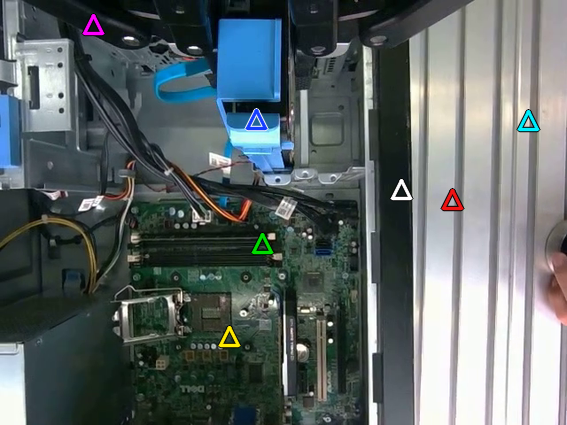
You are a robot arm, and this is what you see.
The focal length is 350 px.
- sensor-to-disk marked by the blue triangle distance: 109 mm
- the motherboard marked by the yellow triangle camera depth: 376 mm
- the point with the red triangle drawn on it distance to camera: 384 mm
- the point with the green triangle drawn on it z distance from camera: 360 mm
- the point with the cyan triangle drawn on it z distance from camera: 380 mm
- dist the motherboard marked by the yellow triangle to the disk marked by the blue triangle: 318 mm
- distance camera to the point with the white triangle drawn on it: 211 mm
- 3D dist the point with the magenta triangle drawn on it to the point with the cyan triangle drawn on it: 428 mm
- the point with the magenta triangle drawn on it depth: 100 mm
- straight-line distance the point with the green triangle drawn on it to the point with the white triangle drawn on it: 182 mm
